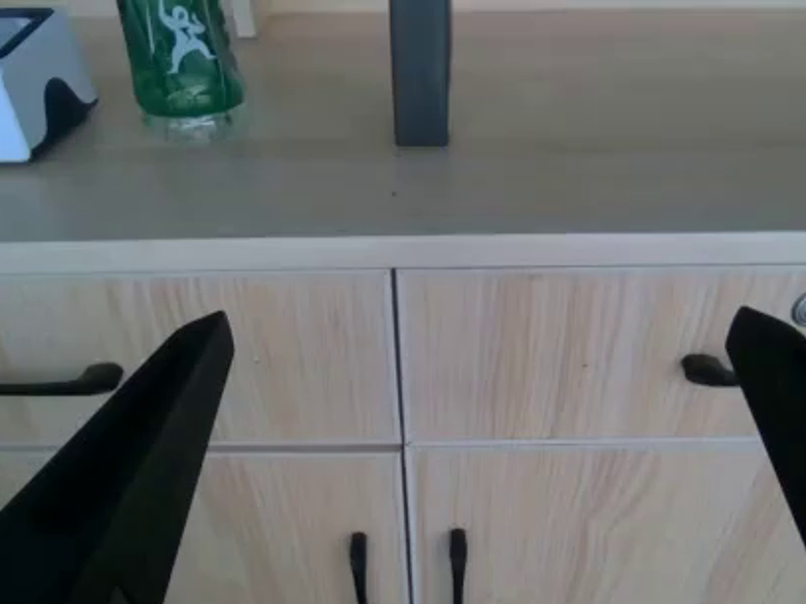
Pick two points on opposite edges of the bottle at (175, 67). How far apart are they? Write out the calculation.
True size ≈ 5.8 cm
Opposite edges: (133, 76), (232, 57)
Apparent size = √((232 - 133)² + (76 - 57)²) = 101 px
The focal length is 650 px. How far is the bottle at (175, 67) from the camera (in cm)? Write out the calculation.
Depth = focal length × true size / apparent size = 650 × 5.8 / 101 = 37.3 cm
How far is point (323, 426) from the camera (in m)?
0.352
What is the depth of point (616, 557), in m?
0.423
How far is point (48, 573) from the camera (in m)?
0.069
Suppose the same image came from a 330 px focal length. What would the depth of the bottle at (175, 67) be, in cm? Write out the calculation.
Depth = focal length × true size / apparent size = 330 × 5.8 / 101 = 19.0 cm
